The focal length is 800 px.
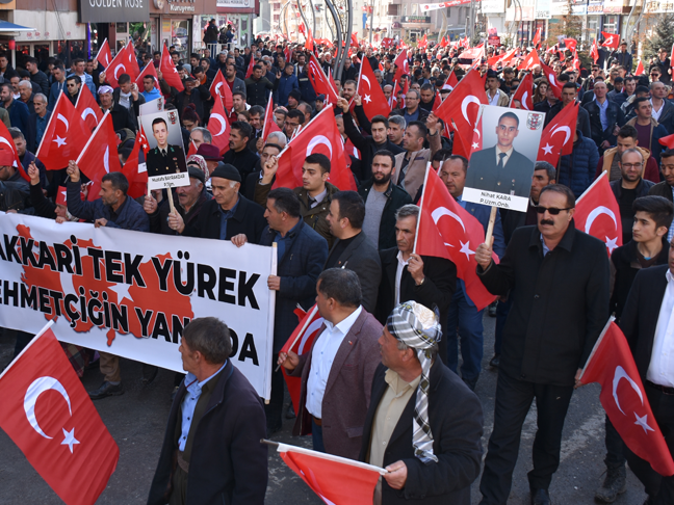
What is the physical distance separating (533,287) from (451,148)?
5.31m

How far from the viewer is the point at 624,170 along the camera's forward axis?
7107 mm

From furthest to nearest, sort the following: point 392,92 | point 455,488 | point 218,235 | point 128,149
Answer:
point 392,92, point 128,149, point 218,235, point 455,488

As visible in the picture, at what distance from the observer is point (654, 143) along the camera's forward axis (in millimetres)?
10890

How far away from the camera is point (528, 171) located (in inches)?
187

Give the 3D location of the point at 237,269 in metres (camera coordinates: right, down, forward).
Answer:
(-0.69, 0.12, 5.51)

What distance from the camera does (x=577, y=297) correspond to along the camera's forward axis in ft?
14.9

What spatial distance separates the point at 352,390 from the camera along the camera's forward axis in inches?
164

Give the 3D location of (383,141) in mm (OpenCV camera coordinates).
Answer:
(508, -1220, 8794)

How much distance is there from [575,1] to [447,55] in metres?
31.6

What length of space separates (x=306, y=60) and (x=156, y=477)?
79.9 feet

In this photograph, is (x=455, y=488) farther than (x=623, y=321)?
No

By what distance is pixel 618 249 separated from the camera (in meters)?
5.56

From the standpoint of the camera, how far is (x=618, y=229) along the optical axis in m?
6.20

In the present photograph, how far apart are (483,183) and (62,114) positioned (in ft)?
15.7

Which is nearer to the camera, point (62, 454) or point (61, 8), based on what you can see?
point (62, 454)

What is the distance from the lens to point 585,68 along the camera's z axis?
2718 centimetres

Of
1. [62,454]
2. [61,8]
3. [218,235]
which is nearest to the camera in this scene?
[62,454]

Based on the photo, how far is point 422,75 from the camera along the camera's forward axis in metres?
21.8

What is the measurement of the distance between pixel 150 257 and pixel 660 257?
3.54m

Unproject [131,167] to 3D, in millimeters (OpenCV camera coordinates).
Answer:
(-1936, -799, 7409)

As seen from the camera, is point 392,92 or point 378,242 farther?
point 392,92

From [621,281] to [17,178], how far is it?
5916 mm
